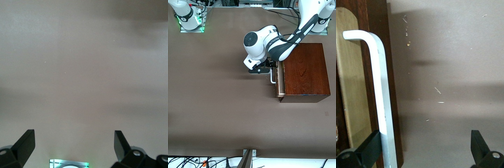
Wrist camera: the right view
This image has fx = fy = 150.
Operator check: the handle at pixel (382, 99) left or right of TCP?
Confirmed: left.
